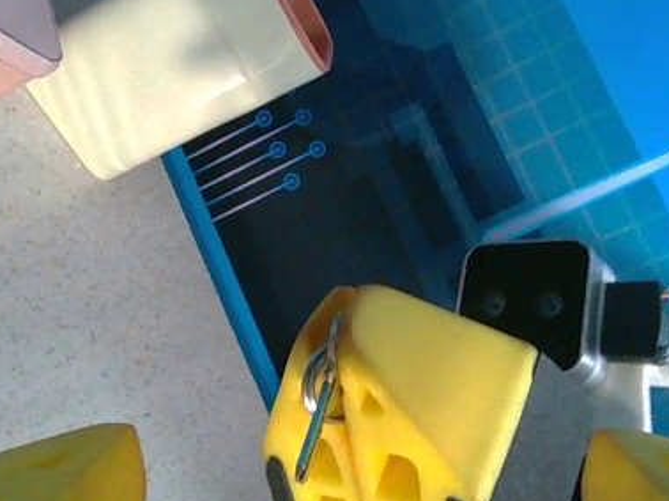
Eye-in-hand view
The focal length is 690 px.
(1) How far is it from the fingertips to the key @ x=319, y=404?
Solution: 2.8 centimeters, roughly.
